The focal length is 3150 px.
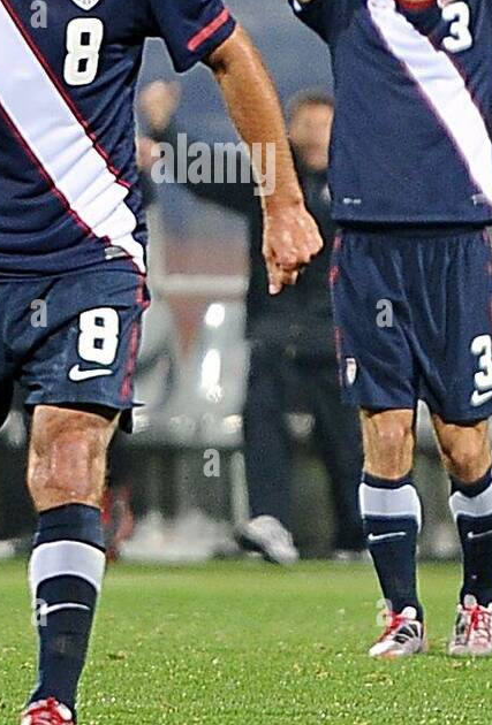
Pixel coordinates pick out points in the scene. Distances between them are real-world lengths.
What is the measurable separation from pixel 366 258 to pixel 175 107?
427 cm

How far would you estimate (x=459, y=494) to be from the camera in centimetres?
825

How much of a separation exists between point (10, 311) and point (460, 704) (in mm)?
1800

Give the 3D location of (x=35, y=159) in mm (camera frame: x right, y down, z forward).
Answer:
(-382, -368, 5681)

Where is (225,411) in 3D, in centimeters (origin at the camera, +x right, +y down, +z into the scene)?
(-8, 19, 1198)

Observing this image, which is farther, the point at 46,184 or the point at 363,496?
the point at 363,496

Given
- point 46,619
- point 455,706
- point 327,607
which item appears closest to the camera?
point 46,619

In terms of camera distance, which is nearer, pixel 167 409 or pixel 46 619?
pixel 46 619

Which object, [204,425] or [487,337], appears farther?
[204,425]

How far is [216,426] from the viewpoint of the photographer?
12.0m

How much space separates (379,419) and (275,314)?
3.94 metres

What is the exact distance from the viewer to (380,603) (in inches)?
392

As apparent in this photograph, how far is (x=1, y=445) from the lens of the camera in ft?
39.6

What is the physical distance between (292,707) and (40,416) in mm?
1568

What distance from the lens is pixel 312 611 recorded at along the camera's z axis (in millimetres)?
9696

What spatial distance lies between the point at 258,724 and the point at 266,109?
1530 mm

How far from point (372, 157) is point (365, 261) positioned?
0.27 m

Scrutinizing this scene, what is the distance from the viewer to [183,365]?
12.0m

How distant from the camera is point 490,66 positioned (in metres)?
8.13

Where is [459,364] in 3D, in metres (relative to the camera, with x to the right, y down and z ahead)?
(0.54, 0.00, 8.02)

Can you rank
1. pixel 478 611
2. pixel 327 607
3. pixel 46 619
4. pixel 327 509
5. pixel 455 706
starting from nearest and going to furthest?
pixel 46 619 → pixel 455 706 → pixel 478 611 → pixel 327 607 → pixel 327 509

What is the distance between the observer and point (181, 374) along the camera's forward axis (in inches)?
473

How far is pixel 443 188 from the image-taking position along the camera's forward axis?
26.6ft
